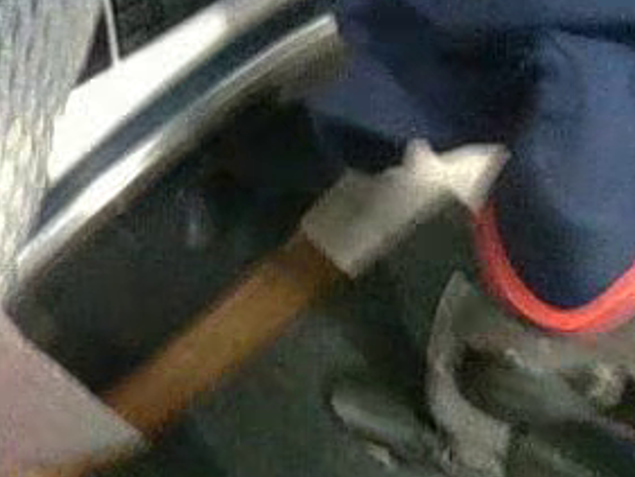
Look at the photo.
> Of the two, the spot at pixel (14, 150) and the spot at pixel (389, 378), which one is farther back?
The spot at pixel (389, 378)
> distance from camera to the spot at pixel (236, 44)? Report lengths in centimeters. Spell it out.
Forty-three centimetres
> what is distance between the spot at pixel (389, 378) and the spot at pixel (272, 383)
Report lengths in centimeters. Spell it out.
Eleven centimetres
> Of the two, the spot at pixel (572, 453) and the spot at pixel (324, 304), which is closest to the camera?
The spot at pixel (572, 453)
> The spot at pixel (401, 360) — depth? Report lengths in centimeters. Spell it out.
Eighty-five centimetres
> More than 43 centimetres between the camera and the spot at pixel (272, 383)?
Yes
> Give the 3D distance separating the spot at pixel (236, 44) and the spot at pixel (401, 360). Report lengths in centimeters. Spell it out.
Forty-eight centimetres
